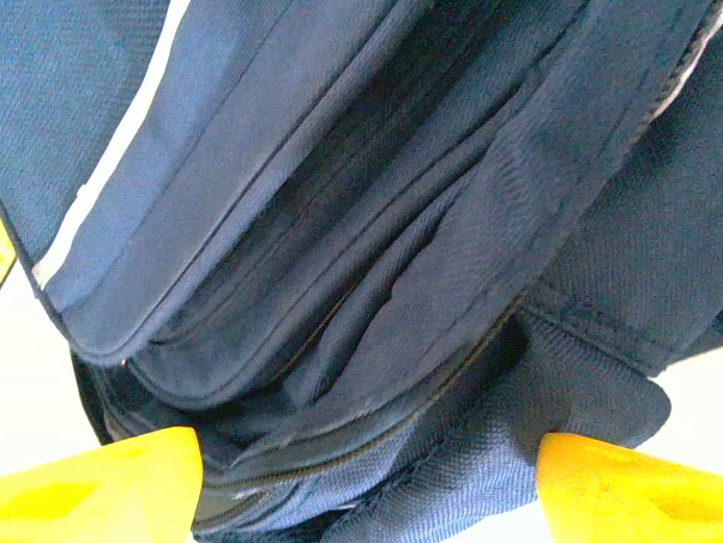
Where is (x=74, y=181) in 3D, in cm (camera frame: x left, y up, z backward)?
(10.1, 3.2, -16.7)

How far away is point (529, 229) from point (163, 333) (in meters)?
0.12

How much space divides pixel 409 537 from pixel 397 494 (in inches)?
0.42

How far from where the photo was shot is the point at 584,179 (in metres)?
0.08

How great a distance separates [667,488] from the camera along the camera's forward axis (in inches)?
2.74

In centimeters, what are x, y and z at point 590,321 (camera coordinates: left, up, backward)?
(-4.8, -1.1, -9.8)

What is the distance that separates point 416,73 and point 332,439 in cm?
8.1

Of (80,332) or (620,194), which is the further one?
(80,332)

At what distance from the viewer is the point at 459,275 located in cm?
9.1

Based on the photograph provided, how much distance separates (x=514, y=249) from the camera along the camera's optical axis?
84mm

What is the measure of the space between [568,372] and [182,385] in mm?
119

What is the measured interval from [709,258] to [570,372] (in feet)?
0.13

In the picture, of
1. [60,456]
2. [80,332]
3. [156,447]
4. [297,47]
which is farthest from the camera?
[60,456]

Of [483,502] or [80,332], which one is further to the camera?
[80,332]

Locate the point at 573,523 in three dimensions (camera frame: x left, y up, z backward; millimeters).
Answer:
(-36, -42, -78)

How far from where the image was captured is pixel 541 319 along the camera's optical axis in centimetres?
9.8

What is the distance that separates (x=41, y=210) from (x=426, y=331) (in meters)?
0.16

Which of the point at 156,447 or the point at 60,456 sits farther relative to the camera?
the point at 60,456

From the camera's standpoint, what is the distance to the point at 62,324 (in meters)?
0.19

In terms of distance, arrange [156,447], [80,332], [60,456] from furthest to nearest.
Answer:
[60,456] → [80,332] → [156,447]

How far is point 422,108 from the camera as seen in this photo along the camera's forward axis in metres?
0.10

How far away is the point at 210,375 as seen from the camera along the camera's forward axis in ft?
0.48

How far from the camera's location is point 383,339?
0.10m
